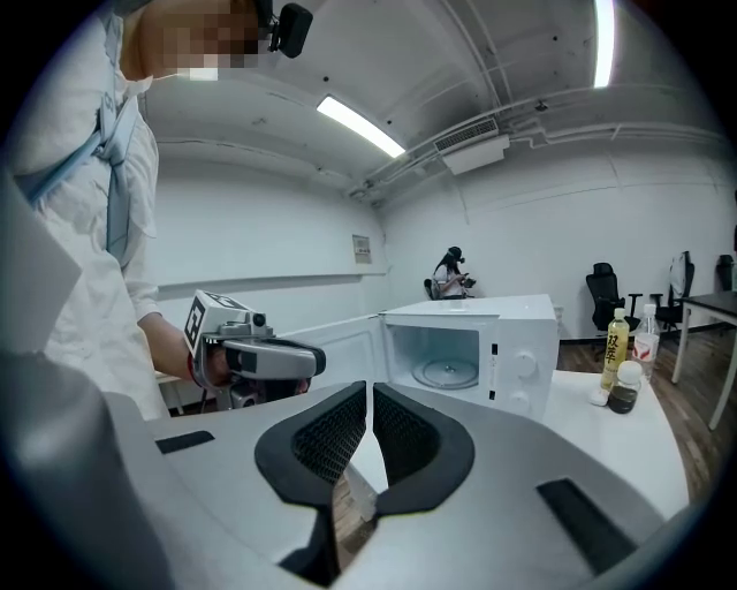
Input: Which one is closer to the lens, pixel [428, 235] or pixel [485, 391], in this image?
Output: pixel [485, 391]
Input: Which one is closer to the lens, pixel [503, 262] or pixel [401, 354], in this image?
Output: pixel [401, 354]
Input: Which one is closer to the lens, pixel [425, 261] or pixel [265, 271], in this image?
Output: pixel [265, 271]
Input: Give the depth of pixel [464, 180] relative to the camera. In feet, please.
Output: 7.8 feet
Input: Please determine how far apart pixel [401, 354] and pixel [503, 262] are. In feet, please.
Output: 8.6 feet
